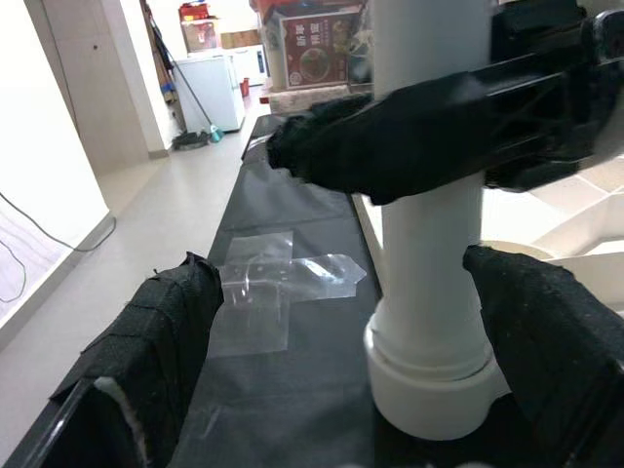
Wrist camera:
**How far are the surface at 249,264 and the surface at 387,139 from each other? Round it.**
0.22 m.

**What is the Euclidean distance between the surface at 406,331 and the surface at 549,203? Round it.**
0.24 m.

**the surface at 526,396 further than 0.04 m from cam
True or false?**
True.

